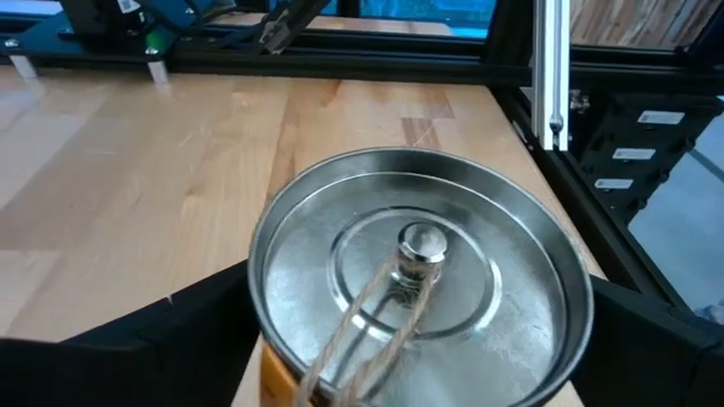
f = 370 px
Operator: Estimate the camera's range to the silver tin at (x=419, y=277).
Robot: 83 millimetres.
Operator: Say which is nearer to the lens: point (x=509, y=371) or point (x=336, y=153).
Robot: Point (x=509, y=371).
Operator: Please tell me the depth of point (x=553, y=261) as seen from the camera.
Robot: 91 millimetres.
